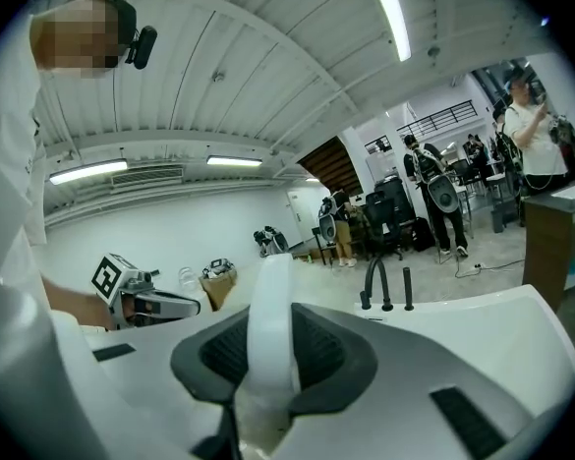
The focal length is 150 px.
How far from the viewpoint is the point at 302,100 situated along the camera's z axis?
6.385ft

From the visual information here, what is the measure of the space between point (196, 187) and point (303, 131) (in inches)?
99.37

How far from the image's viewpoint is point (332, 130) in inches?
105.21

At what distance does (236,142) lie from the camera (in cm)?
220.8

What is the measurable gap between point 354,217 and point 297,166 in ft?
8.35

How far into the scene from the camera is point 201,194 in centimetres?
307.1

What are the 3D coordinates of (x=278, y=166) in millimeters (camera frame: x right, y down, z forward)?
(-235, -1764, 3948)

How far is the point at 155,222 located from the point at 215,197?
4.887 feet

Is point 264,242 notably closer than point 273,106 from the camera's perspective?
No

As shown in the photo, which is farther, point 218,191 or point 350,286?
point 218,191

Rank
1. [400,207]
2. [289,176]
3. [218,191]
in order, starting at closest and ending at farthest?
[400,207] < [218,191] < [289,176]

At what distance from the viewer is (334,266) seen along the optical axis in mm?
2753

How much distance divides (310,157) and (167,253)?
13.346 ft

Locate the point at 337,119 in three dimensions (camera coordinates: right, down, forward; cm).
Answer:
(103.2, -222.3, 254.5)

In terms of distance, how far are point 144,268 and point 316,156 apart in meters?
4.63

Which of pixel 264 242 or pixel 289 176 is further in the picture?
pixel 289 176

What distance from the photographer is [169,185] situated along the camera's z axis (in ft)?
7.53

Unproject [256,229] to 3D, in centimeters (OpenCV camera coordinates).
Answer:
(-84.8, -1.1, 395.5)

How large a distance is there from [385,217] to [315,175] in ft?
8.87

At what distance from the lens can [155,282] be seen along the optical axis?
2089mm

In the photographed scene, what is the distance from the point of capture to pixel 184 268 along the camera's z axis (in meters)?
2.39

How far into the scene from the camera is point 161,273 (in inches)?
86.94

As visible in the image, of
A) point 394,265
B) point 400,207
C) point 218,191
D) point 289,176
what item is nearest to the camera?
point 394,265
